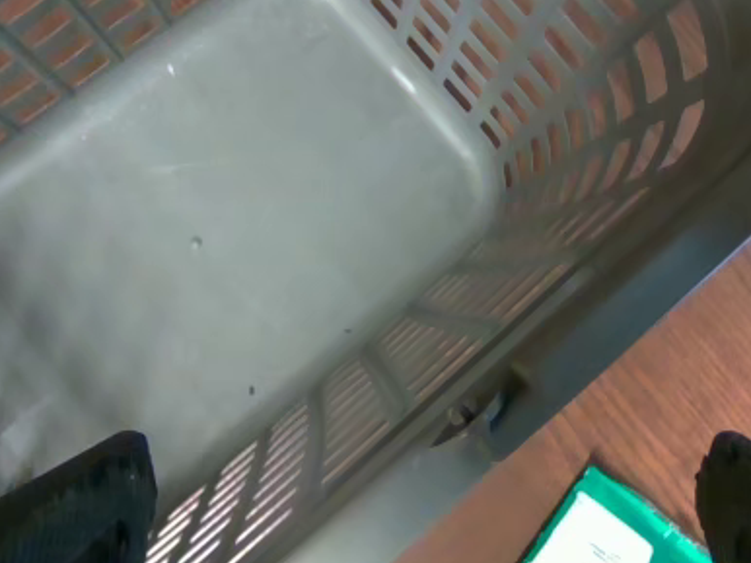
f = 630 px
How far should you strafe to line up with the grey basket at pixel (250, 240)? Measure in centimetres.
Left by 11.1 centimetres

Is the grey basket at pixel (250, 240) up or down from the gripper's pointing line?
Down

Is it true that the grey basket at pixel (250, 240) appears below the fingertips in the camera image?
No

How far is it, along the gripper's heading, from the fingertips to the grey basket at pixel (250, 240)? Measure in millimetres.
289 millimetres

